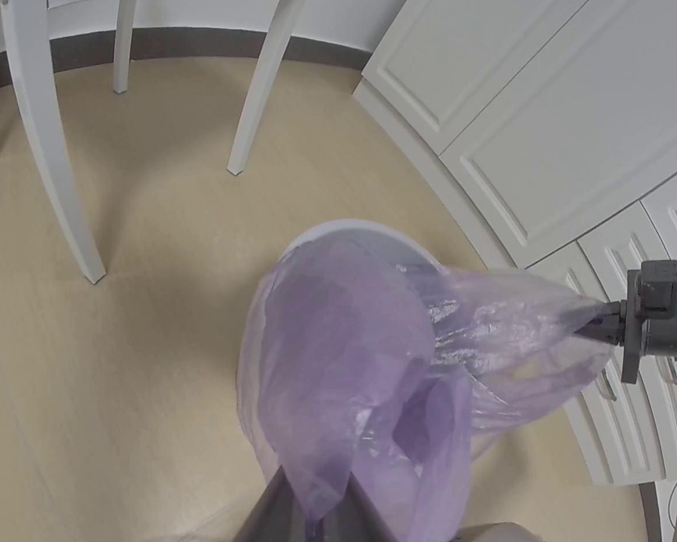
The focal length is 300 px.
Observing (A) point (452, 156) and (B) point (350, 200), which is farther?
(A) point (452, 156)

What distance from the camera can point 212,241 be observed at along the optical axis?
0.47 metres

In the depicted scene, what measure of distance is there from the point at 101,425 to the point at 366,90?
3.683ft

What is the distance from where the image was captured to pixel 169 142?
20.92 inches

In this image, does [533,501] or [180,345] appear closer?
[180,345]

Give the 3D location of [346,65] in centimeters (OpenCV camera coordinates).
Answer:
(4.8, -84.3, 111.4)

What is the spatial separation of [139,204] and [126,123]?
0.775 feet

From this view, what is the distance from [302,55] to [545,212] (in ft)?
3.05

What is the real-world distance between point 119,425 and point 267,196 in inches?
18.46

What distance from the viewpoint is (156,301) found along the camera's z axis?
382mm

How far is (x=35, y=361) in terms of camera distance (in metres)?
0.26

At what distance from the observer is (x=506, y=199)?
2.461 feet

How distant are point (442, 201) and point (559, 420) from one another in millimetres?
754

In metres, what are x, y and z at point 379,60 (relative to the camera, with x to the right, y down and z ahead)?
(0.142, -0.675, 0.864)

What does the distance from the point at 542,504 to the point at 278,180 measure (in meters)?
1.01

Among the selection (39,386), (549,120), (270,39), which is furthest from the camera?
(549,120)

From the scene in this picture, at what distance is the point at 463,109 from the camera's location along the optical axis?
74.9 centimetres

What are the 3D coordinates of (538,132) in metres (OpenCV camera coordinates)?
(0.488, -0.342, 0.635)

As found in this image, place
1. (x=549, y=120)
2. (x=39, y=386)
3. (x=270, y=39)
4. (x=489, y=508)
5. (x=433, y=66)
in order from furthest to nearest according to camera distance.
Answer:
(x=433, y=66) → (x=549, y=120) → (x=489, y=508) → (x=270, y=39) → (x=39, y=386)

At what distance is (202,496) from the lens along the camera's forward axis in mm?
285

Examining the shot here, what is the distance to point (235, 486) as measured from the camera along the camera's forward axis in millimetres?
310

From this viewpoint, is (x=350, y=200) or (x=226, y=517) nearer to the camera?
(x=226, y=517)

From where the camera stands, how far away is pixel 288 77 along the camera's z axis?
875 millimetres
